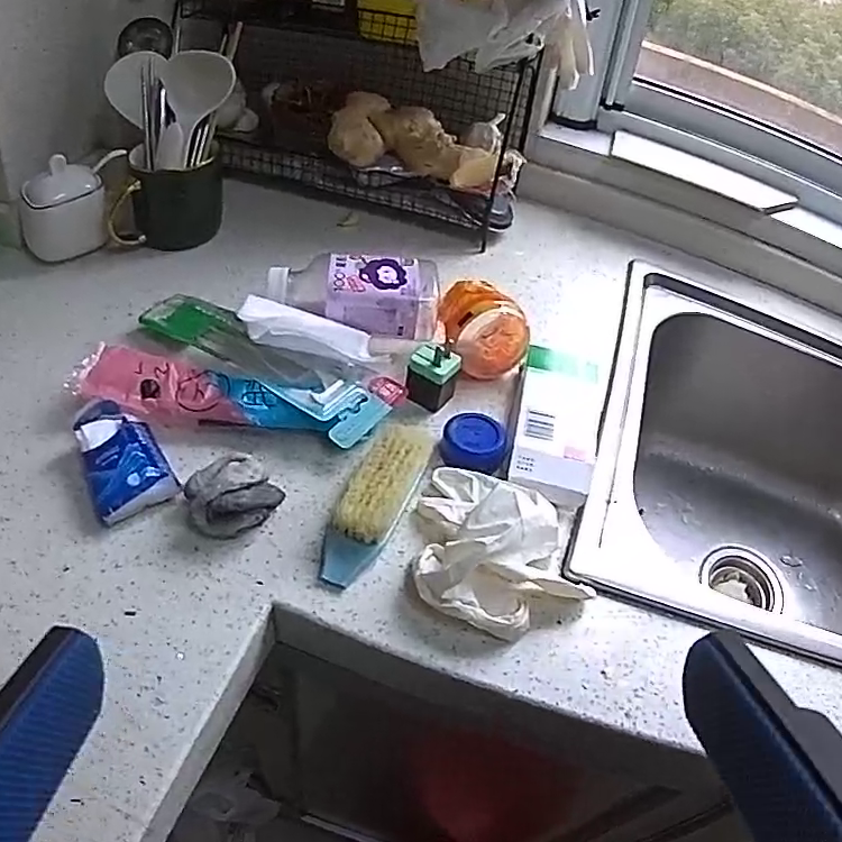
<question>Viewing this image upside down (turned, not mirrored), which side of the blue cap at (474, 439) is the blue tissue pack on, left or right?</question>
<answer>Right</answer>
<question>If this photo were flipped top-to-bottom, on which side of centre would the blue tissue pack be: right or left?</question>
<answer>Left</answer>
